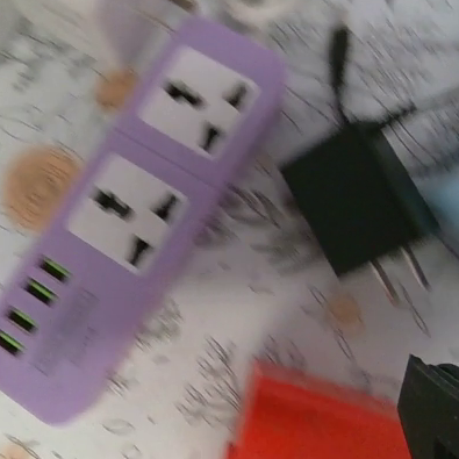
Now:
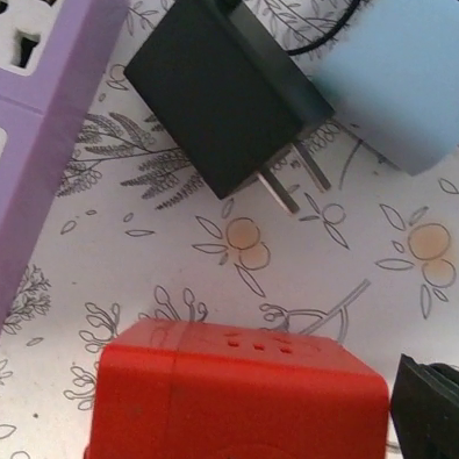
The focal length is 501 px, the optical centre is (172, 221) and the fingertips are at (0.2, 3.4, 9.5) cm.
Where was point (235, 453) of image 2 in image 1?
out of view
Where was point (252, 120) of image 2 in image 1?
[380, 225]
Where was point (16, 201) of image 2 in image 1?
[183, 251]
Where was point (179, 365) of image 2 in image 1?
[317, 403]
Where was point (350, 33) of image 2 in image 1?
out of view
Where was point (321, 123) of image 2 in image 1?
[427, 233]
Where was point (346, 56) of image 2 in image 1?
[457, 187]
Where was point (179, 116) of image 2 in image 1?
[318, 208]
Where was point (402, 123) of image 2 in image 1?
out of view
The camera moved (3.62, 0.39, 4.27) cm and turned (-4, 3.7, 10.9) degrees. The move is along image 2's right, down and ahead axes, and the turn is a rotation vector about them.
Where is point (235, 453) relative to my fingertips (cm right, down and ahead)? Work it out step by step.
In image 1: out of view, so can't triangulate
Depth by eye ≈ 9.5 cm
Right of the camera = (x - centre x) * depth / focal length = (235 - 172) * 9.5 / 501 = 1.2 cm
Down from the camera = (y - centre y) * depth / focal length = (453 - 221) * 9.5 / 501 = 4.4 cm
Offset = (right, down, depth) - fingertips = (1.2, 4.4, 9.5) - (0.2, 3.4, 9.5) = (1.0, 1.0, 0.0) cm
Between the fingers? yes
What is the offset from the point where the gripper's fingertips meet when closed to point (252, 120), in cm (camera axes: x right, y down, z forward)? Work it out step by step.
In image 1: (380, 225)
Lens distortion: small
With the camera's turn undone = (380, 225) rotated by (4, -3.7, -10.9) degrees = (338, 155)
Parallax in x = 338 - 252 = 86 px
Pixels from centre = 338 - 172 = 166 px
Depth = (focal length * move right - pixels from centre * move ahead) / parallax = (501 * 3.62 - 166 * 4.27) / 86 = (1813.62 - 708.82) / 86 = 1104.8 / 86 = 12.8 cm
Right of the camera = (x - centre x) * depth / focal length = (252 - 172) * 12.8 / 501 = 2.0 cm
Down from the camera = (y - centre y) * depth / focal length = (120 - 221) * 12.8 / 501 = -2.6 cm
Offset = (right, down, depth) - fingertips = (2.0, -2.6, 12.8) - (0.2, 3.4, 9.5) = (1.8, -6.0, 3.3) cm
Between the fingers? no
